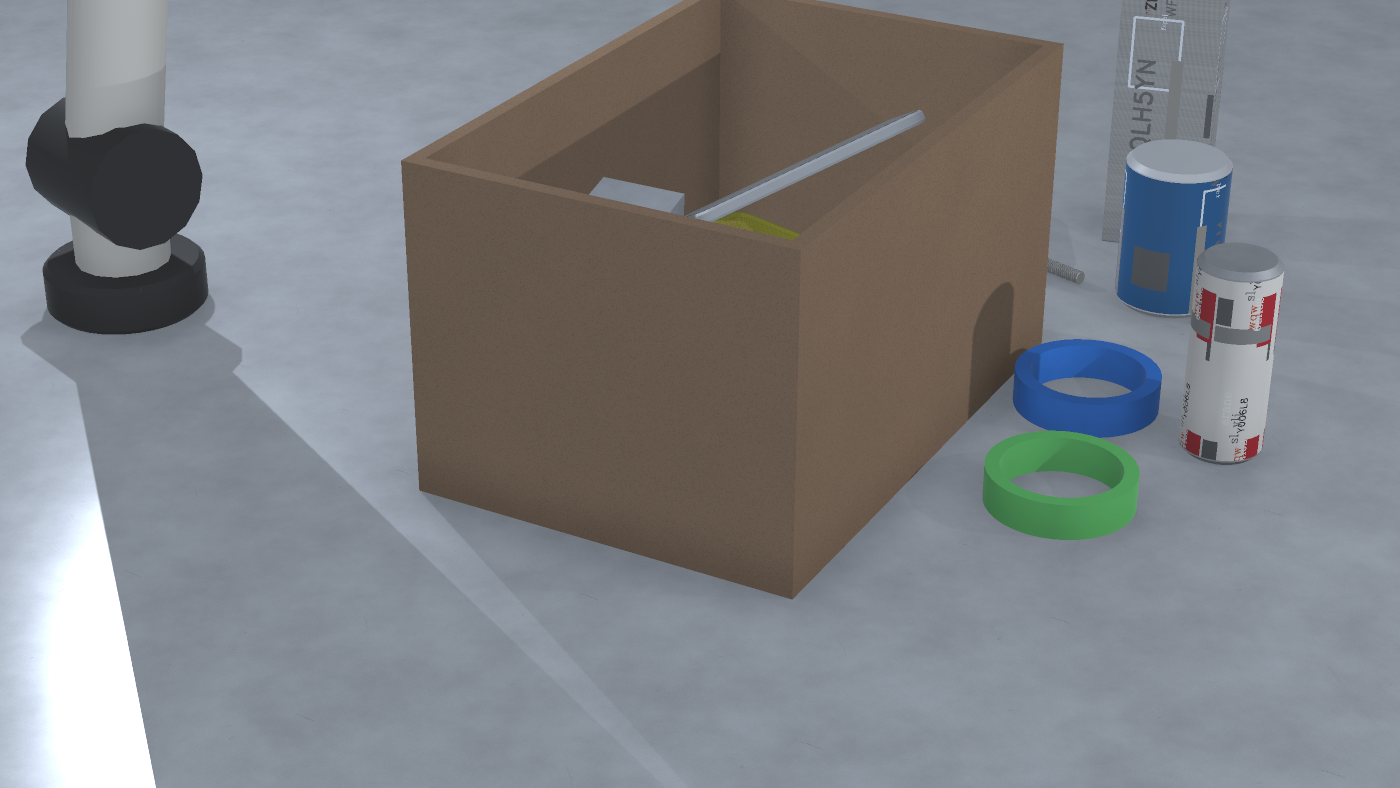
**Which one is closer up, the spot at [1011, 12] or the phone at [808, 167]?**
Between the spot at [1011, 12] and the phone at [808, 167], the lens is nearest to the phone at [808, 167].

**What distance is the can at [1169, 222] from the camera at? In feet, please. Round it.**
The camera is separated from the can at [1169, 222] by 6 ft.

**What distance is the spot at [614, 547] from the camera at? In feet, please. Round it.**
Looking through the camera, the spot at [614, 547] is about 5 ft away.

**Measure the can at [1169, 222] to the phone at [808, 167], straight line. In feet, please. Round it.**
Between the can at [1169, 222] and the phone at [808, 167], the distance is 1 ft.

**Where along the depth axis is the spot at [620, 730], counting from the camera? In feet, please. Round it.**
The estimated depth of the spot at [620, 730] from the camera is 4 ft.

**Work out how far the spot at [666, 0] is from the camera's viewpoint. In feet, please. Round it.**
From the viewpoint of this photo, the spot at [666, 0] is 8 ft away.

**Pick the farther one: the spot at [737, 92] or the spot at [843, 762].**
Of the pair the spot at [737, 92] and the spot at [843, 762], the one farther out is the spot at [737, 92].

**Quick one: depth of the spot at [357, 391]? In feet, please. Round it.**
The depth at the spot at [357, 391] is 5 ft.

